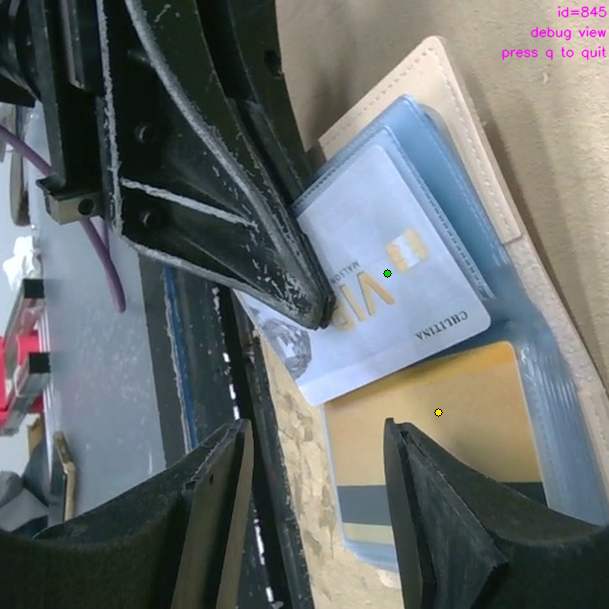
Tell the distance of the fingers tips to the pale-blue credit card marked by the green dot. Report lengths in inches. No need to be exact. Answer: 2 inches
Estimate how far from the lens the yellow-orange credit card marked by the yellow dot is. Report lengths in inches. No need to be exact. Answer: 6 inches
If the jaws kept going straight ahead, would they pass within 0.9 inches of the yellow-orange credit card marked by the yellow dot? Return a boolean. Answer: false
